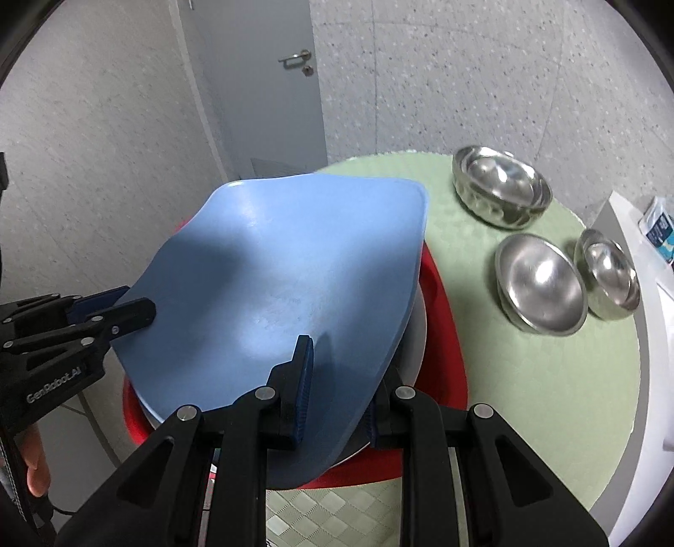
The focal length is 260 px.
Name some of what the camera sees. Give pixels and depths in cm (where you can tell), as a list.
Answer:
- white counter (657, 337)
- small bowl (609, 274)
- wide bowl (541, 284): 21.2 cm
- blue plate (287, 269): 19.4 cm
- pale green cloth (548, 400)
- blue packet (659, 227)

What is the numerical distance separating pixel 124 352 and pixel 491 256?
1.170 ft

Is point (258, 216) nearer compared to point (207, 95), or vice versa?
point (258, 216)

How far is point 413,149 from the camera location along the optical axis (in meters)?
0.854

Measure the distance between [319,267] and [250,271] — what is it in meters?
0.059

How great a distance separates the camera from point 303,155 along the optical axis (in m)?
1.272

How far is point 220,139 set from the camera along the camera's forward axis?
1471mm

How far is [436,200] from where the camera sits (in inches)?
12.83

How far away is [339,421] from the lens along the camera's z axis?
0.087 meters

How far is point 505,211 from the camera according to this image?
23.7 cm

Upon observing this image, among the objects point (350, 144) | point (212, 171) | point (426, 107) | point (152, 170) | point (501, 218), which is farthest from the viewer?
point (212, 171)

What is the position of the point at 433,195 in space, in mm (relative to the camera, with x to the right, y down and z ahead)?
(146, -114, 334)

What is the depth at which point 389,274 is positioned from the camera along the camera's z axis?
136 millimetres

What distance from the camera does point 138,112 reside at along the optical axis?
3.086 ft

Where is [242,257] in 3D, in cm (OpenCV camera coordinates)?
(-7.1, -1.5, 20.4)

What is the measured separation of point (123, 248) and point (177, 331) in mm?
1584

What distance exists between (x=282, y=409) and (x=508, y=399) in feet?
0.696

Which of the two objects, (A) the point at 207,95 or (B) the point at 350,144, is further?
(A) the point at 207,95
